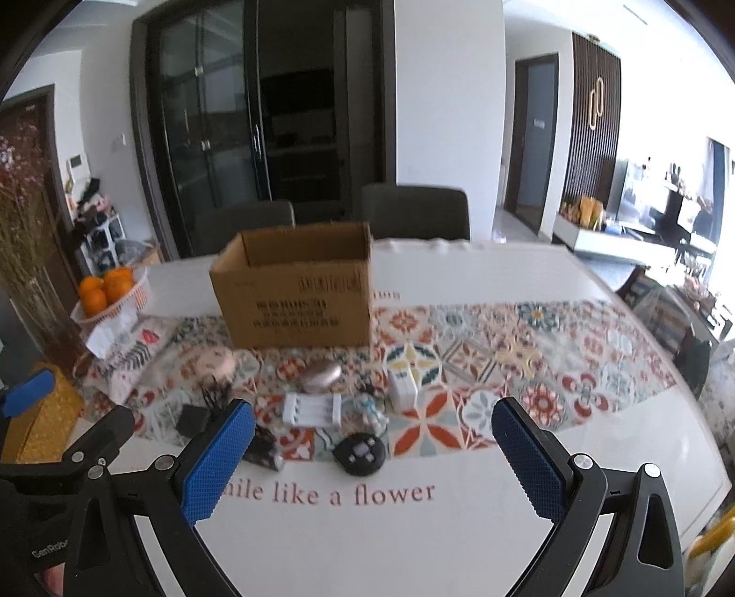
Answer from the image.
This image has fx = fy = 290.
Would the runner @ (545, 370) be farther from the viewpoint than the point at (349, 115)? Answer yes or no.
no
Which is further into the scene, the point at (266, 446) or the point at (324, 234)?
Probably the point at (324, 234).
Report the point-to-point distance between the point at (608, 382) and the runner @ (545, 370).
It's about 0.134 m.
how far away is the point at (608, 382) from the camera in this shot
0.348 m, roughly.
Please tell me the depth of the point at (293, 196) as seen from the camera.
Roughly 3.169 m.
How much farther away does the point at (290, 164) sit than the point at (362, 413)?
It's 2.595 m farther away.
